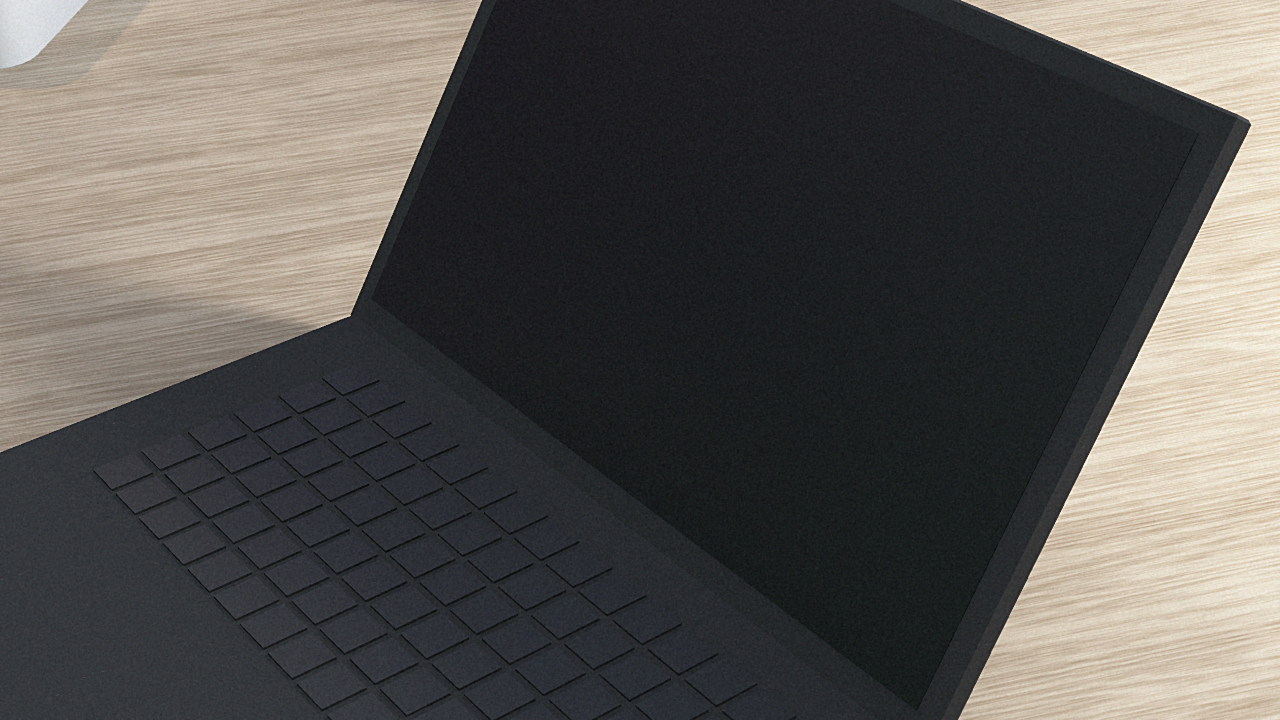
1 m — is the spot at pixel (x=429, y=475) closer than that to the camera? Reply YES or NO.
YES
Is it more than 1 m from the camera to the spot at pixel (x=797, y=446)? Reply YES or NO.
NO
At what distance from the camera does the laptop seen at (x=643, y=389) appear? No need to be exact. Answer in a sentence.
Measured from the camera, the laptop seen at (x=643, y=389) is 0.74 m away.
